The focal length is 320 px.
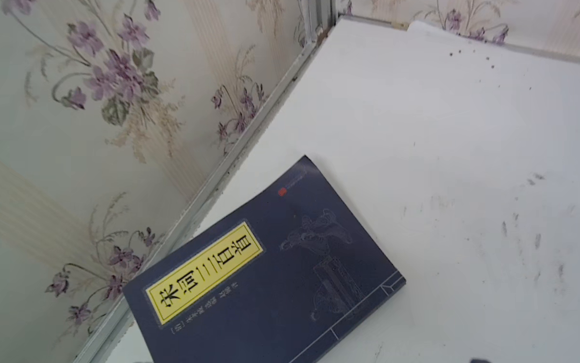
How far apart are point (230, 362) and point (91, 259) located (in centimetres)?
16.6

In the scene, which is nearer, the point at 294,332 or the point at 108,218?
the point at 294,332

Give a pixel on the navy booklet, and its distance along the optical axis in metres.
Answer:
(264,299), 0.247 metres

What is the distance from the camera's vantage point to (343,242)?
261mm

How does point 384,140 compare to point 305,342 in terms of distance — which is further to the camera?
point 384,140

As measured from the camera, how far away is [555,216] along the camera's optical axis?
258mm

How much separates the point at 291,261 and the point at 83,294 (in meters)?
0.199

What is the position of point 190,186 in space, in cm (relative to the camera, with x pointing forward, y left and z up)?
(38.8, 11.5, -0.6)

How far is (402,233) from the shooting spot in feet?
0.896

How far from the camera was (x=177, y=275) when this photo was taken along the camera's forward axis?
0.263m

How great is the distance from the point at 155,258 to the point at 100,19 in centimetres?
21.3

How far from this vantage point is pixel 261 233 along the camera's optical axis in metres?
0.273

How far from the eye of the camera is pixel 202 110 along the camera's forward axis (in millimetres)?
375

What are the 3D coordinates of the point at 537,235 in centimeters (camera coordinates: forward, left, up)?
(25.2, -20.5, -4.2)

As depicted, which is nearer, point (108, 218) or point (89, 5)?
point (89, 5)

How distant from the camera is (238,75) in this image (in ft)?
1.348

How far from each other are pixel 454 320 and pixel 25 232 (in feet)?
1.065

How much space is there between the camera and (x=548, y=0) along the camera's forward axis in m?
0.369
